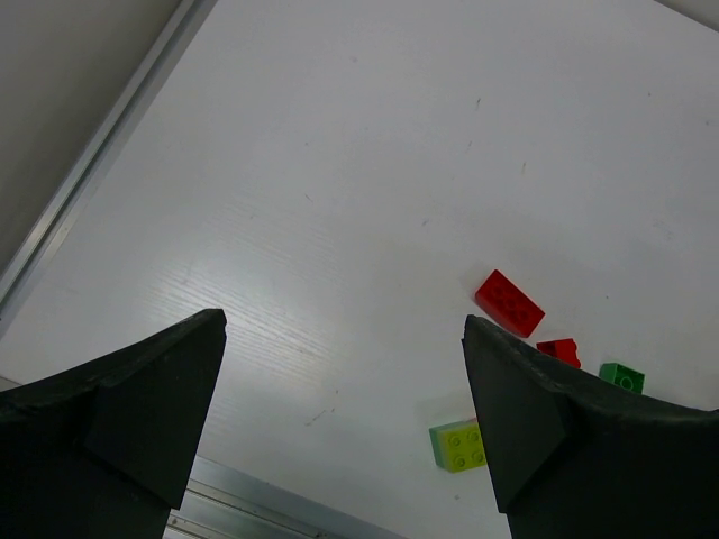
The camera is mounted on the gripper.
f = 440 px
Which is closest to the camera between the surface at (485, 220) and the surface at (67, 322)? surface at (67, 322)
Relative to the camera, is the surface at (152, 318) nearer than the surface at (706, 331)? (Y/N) Y
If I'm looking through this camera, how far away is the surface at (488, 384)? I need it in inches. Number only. 4.7
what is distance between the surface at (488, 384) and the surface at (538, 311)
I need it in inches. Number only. 12.5
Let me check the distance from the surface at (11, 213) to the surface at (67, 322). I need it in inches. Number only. 4.7
